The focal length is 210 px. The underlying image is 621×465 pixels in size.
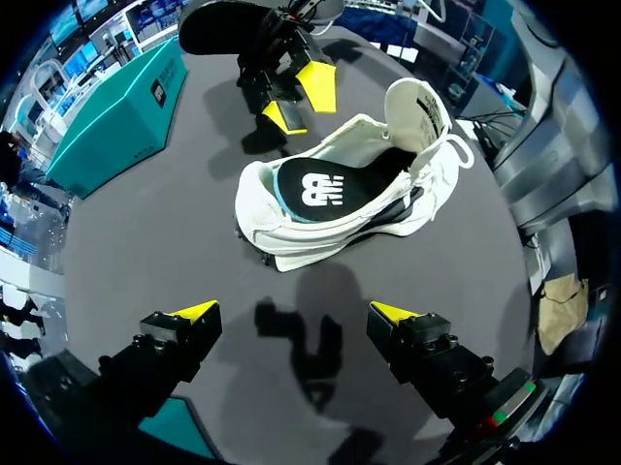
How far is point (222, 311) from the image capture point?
0.209m

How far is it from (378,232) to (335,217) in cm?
10.1

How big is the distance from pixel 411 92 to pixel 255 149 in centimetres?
22.9

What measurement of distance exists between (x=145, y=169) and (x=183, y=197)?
0.445ft

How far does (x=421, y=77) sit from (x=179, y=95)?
638 mm

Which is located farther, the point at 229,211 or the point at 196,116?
the point at 196,116

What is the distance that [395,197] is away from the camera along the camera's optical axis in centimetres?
14.5

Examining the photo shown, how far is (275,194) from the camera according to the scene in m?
0.140

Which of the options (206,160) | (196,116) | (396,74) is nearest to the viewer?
(206,160)

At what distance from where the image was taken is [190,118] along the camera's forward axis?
31.3cm

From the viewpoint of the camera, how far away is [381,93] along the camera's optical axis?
331mm

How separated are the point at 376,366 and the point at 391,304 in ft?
0.250

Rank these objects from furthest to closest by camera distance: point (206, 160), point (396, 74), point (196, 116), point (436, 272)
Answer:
point (396, 74), point (196, 116), point (206, 160), point (436, 272)

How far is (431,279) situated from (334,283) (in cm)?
12.6

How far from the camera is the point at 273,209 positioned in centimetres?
13.6

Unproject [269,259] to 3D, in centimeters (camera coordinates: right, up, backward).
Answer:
(-3.8, -3.0, -22.2)

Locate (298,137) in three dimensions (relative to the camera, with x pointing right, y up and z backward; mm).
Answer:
(-8, 142, -285)

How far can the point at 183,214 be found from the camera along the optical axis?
0.248 metres

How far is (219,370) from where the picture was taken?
0.186 m

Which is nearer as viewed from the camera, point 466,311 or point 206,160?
point 466,311

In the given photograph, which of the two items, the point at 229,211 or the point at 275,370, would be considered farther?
the point at 229,211

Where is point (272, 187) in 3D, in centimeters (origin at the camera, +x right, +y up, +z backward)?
(-2.2, 3.1, -14.1)

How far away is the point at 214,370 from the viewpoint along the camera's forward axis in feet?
0.608
